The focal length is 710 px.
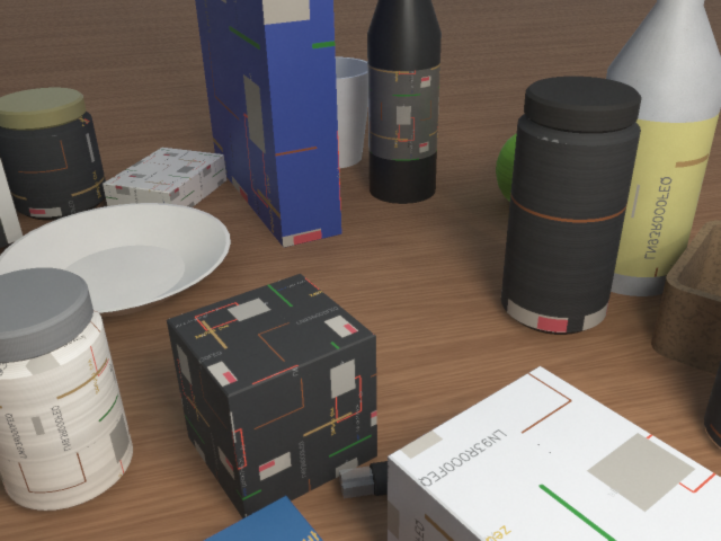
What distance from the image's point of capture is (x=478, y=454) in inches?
10.71

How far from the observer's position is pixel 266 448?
310mm

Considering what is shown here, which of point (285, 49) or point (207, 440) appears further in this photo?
point (285, 49)

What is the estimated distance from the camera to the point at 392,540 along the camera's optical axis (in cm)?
29.4

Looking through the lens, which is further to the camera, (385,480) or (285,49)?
(285,49)

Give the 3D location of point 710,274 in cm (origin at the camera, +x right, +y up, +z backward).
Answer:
(24.1, -0.3, -48.9)

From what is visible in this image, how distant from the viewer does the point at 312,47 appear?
489mm

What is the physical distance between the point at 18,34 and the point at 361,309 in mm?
1085

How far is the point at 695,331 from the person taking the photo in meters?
0.406

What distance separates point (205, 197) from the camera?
0.637 meters

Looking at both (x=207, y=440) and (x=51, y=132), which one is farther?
(x=51, y=132)

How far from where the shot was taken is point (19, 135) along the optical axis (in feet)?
1.842

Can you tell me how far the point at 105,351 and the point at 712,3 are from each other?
1.437 metres

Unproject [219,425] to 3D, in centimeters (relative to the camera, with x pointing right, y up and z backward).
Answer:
(-6.2, -6.8, -31.1)

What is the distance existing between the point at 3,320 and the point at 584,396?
0.793 ft

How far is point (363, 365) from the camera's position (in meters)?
0.324

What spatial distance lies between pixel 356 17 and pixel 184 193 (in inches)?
33.36
